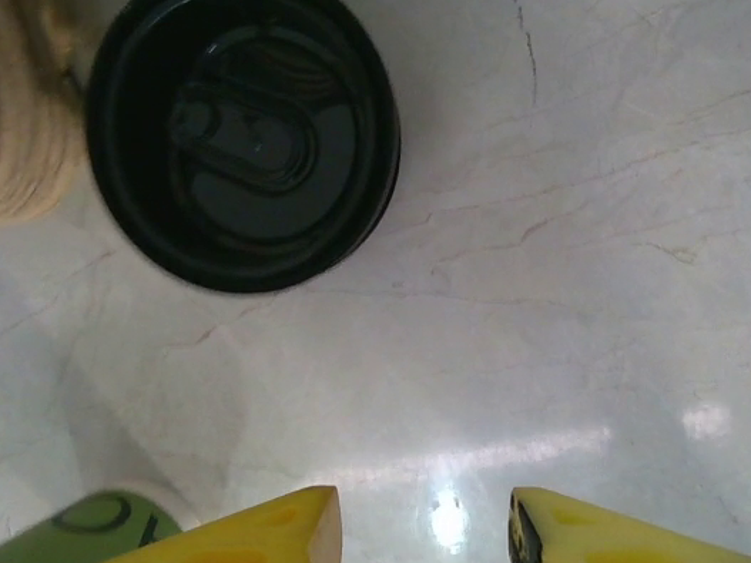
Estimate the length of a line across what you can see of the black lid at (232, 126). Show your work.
Physical size ≈ 9.0 cm
Endpoints: (86, 126), (399, 126)
Size in the image = 399 - 86 = 313 px
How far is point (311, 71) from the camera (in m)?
0.170
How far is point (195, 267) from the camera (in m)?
0.161
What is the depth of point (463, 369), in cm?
21.4
